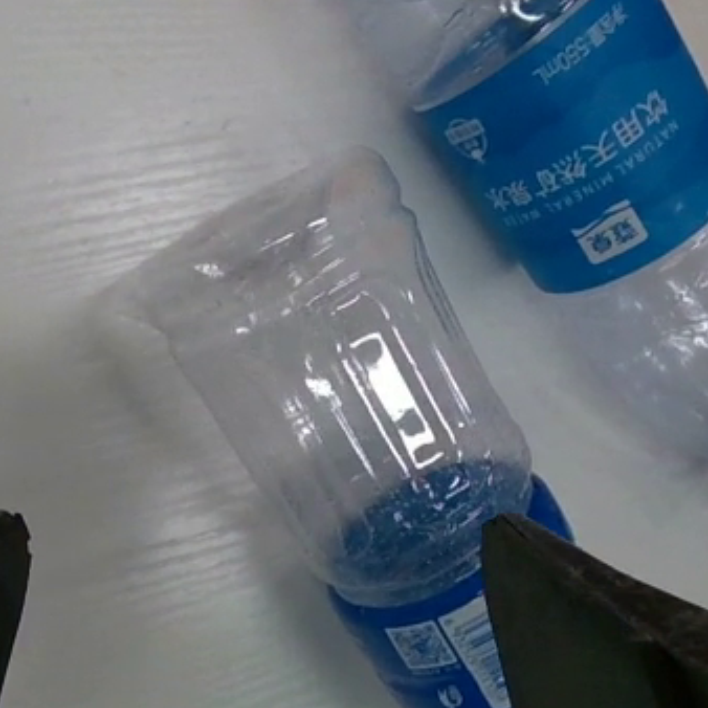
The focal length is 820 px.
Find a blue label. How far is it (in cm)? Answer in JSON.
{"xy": [595, 151], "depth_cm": 19.5}
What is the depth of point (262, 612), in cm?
23.2
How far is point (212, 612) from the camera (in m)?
0.225
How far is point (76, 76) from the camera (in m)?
0.195
